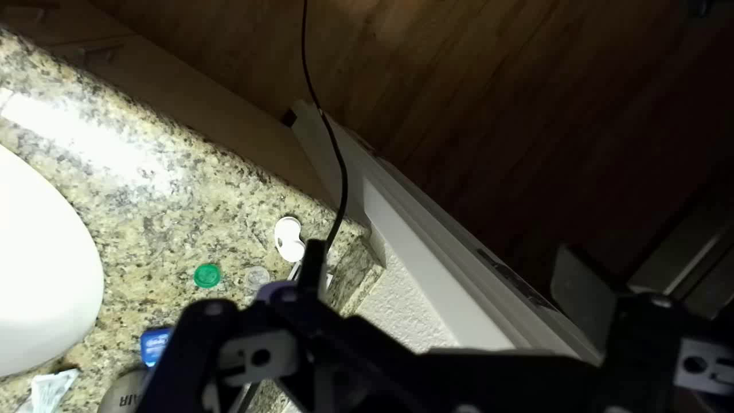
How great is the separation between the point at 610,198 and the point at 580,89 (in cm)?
53.0

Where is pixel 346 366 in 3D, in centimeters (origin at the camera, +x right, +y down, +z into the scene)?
(-0.4, 3.2, 8.6)

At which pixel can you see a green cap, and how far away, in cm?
(207, 276), 52.4 cm

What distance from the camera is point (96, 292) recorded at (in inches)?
19.71

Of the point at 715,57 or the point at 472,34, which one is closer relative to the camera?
the point at 472,34

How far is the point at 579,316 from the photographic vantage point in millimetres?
141

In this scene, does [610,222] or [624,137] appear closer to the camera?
[624,137]

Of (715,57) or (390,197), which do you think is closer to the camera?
(390,197)

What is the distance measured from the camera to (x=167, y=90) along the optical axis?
0.594 m

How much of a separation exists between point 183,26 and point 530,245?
152.5 centimetres

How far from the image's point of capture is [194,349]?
9.3 centimetres

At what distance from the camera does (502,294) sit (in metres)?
0.368

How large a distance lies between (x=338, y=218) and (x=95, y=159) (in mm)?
272

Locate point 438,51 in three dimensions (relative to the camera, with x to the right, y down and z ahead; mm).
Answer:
(237, -521, 1395)

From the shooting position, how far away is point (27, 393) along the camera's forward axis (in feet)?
1.719

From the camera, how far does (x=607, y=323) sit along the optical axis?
127 mm

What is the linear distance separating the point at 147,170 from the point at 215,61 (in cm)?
91.3

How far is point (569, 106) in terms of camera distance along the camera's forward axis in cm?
158.6
